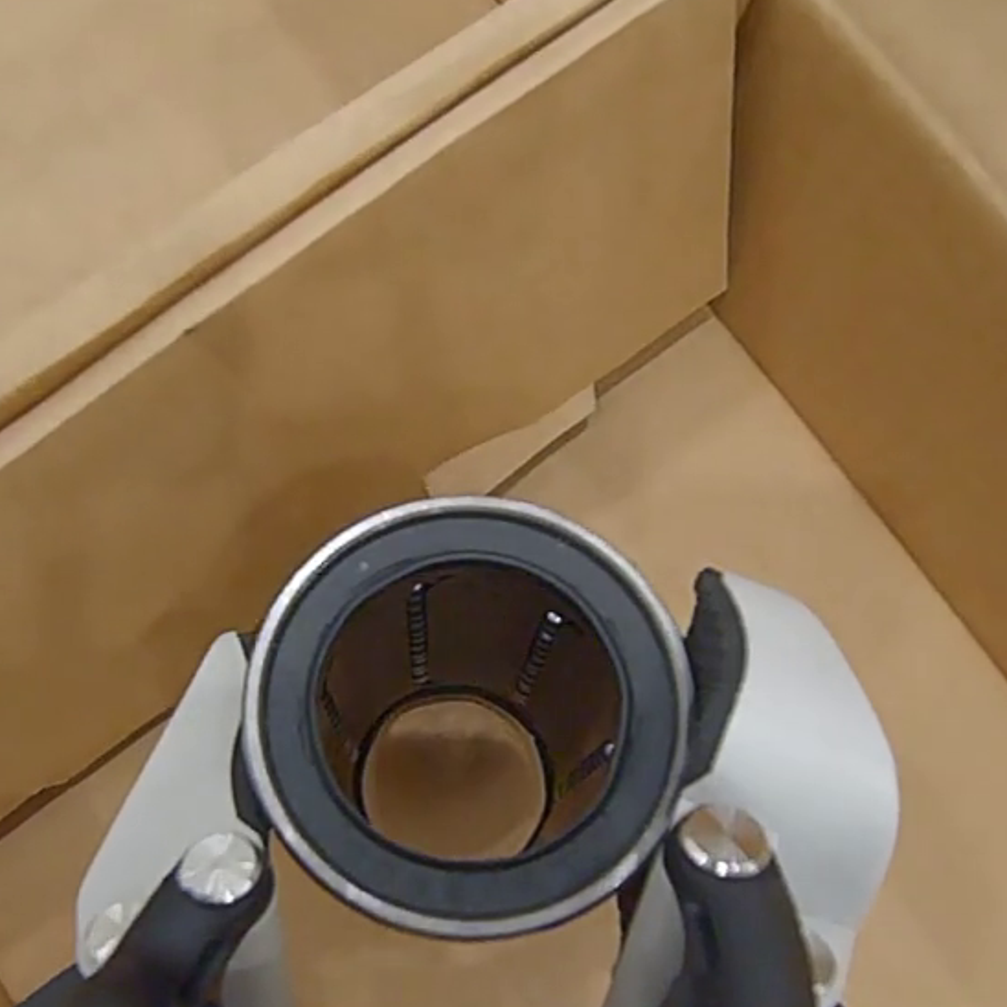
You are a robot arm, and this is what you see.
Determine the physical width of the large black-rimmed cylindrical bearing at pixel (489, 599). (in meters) It measures about 0.049 meters.
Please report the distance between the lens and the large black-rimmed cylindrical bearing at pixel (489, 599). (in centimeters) Roughly 10.9 centimeters.
